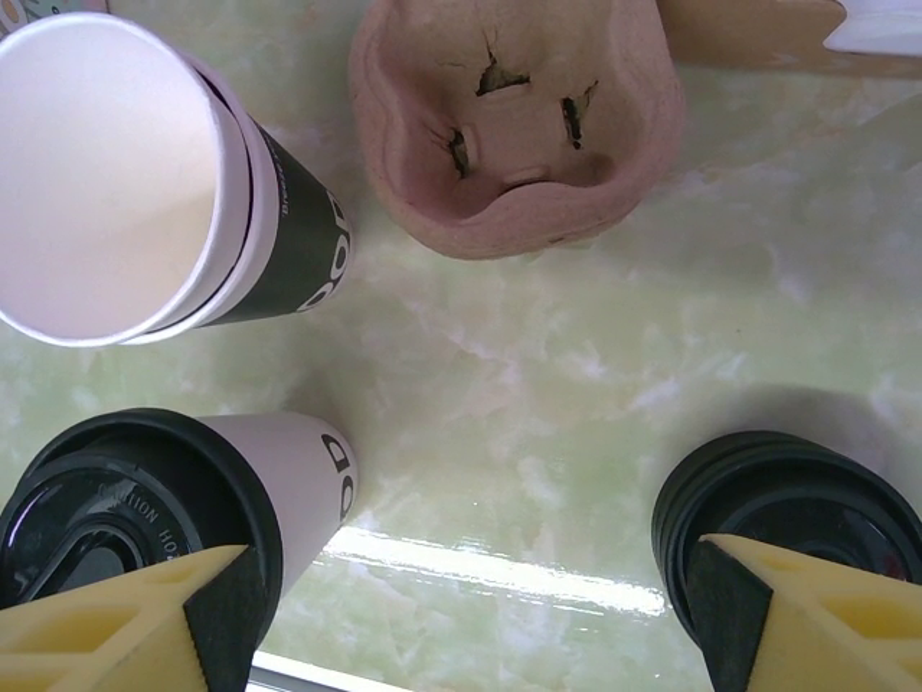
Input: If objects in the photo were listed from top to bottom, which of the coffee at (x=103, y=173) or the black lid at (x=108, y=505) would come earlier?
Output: the coffee
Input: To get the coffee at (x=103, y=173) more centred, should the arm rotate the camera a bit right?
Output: no
